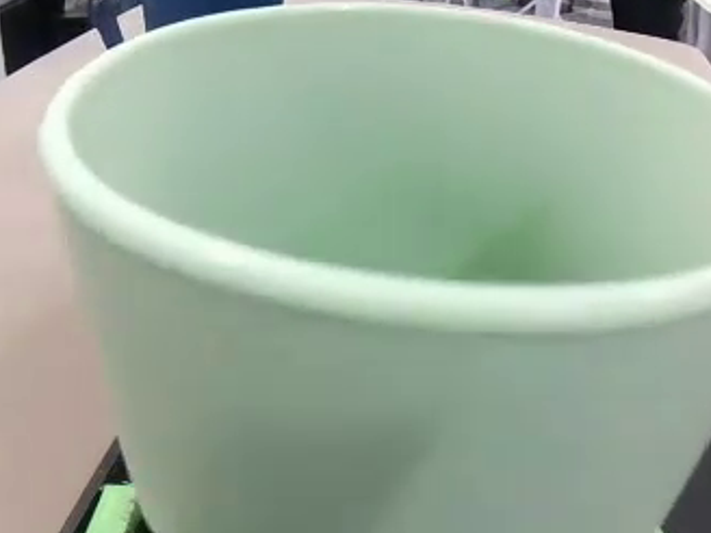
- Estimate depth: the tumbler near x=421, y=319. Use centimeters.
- Close to 5.0 centimeters.
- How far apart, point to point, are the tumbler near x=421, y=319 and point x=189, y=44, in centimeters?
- About 6.6 centimeters.
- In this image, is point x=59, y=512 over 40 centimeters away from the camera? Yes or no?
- No.
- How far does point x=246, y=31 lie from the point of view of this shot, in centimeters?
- Its depth is about 10.7 centimeters.
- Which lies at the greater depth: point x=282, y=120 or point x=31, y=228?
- It would be point x=31, y=228.
